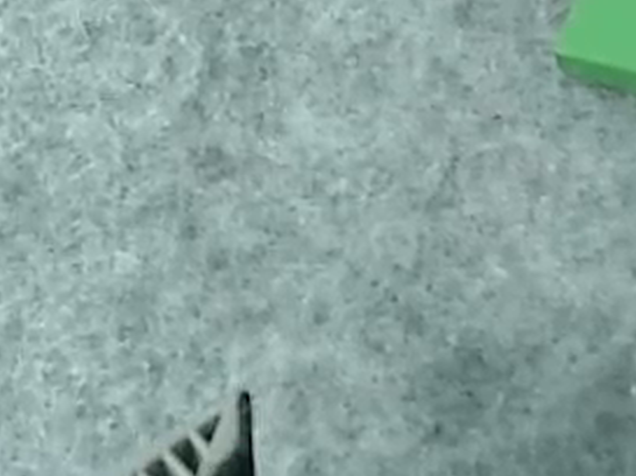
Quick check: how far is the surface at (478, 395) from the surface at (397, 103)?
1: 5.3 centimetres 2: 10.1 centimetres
1

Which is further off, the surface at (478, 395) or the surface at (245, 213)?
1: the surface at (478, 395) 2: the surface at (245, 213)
2

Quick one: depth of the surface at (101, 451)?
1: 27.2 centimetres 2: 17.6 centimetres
2

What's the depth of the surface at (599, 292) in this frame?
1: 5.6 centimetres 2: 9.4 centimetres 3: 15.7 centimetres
3

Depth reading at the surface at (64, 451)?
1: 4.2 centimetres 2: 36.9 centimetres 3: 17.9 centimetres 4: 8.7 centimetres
3

